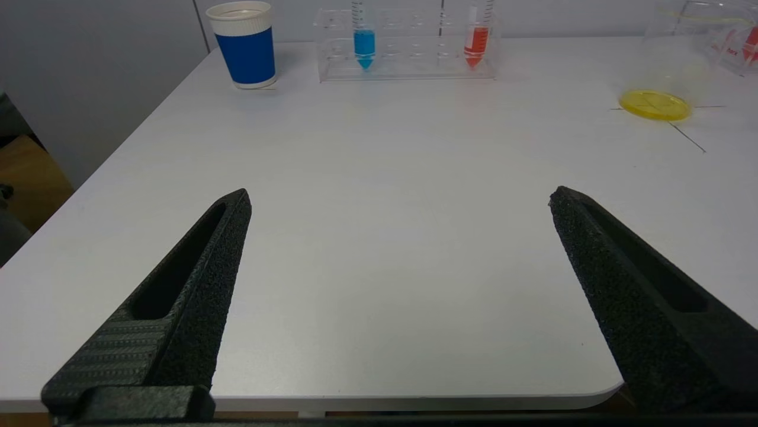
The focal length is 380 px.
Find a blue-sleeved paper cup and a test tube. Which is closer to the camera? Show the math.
Blue-sleeved paper cup: at (240, 18), depth ≈ 43.9 cm
Test tube: at (480, 36), depth ≈ 50.0 cm
Depths: 43.9 < 50.0
Answer: blue-sleeved paper cup
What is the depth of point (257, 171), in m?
0.366
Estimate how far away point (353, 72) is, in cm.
52.9
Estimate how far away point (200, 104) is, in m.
0.478
